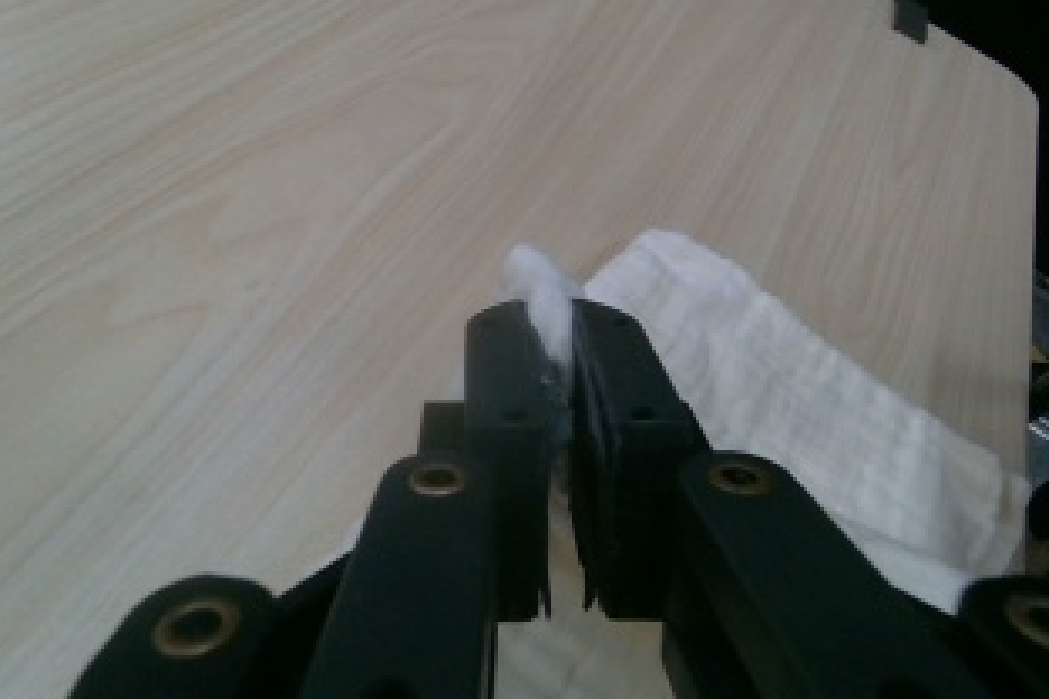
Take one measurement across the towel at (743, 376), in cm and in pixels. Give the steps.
Real size ≈ 15.5 cm
Edges: (594, 276), (1010, 555)
Size in pixels = √((1010 - 594)² + (555 - 276)²) = 501 px
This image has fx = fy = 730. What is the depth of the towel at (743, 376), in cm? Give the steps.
Depth = focal length × real size / size in pixels = 730 × 15.5 / 501 = 22.6 cm
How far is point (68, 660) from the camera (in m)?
0.14
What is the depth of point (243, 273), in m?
0.20
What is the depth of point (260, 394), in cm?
18.1
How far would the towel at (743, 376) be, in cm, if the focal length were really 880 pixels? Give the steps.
Depth = focal length × real size / size in pixels = 880 × 15.5 / 501 = 27.2 cm
